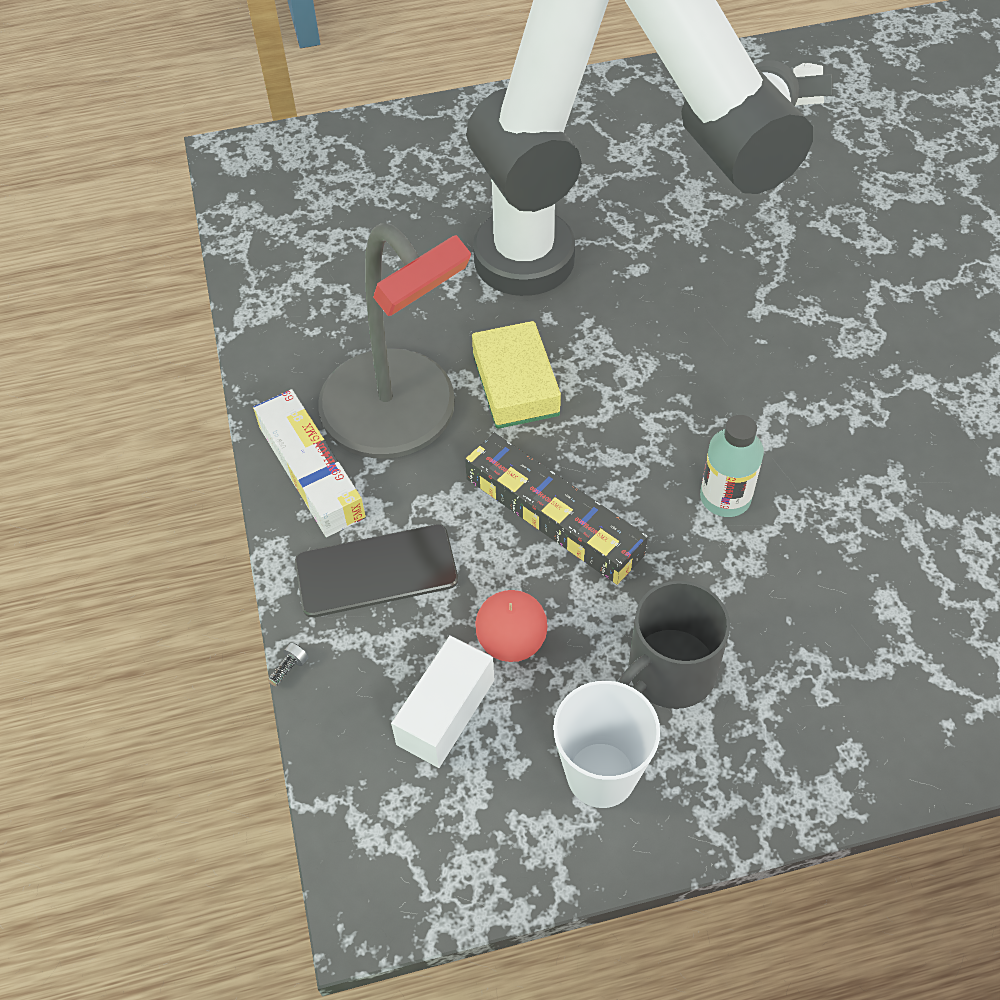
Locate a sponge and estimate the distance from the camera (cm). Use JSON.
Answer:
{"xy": [516, 375], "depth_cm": 131.1}

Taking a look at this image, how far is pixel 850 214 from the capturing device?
58.84 inches

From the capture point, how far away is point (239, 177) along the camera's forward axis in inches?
61.45

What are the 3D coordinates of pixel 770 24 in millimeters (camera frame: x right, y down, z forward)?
(691, -1214, 3084)

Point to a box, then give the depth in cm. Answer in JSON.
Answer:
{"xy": [556, 508], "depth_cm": 121.2}

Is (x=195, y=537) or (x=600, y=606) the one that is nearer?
(x=600, y=606)

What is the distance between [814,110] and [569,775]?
3.330 ft

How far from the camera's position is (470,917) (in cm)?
102.3

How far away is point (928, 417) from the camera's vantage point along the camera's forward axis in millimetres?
1313

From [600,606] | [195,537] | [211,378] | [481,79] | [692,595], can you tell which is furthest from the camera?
[481,79]

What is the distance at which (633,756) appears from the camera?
1081 millimetres

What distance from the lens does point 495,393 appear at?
4.258ft

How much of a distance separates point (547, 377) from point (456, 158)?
0.422 metres

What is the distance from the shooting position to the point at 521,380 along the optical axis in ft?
4.289

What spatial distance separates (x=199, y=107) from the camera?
2.951m

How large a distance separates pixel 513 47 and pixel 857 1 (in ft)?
2.977

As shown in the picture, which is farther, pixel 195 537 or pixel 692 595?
pixel 195 537

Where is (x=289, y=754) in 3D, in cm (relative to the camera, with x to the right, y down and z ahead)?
(-19.3, 23.4, 111.0)

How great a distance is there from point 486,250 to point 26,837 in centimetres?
121.9
